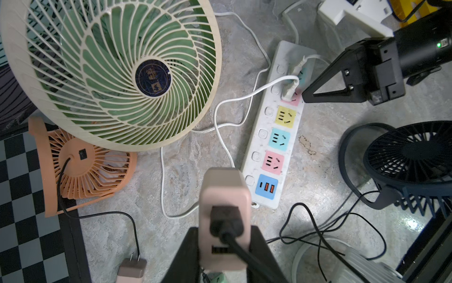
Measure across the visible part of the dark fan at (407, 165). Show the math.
True size ≈ 13.4 cm
Endpoints: (407, 125), (407, 208)
Size in the image = 208 - 125 = 83 px
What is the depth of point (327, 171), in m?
0.308
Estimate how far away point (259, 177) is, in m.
0.277
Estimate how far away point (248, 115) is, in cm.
32.2
